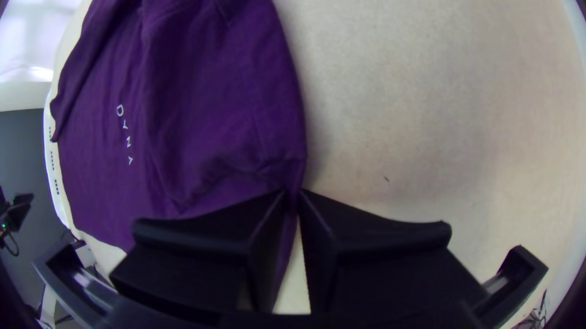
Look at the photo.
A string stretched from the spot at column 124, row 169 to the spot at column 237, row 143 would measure 13.6 centimeters.
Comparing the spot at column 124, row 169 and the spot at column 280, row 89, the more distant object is the spot at column 124, row 169.
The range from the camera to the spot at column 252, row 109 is 10.8 centimeters.
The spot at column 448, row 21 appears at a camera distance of 8.2 centimeters.
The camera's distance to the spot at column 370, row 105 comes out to 10.1 centimeters.
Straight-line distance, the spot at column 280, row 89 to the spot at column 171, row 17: 9.4 centimeters.
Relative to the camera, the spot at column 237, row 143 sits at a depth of 11.0 centimeters.
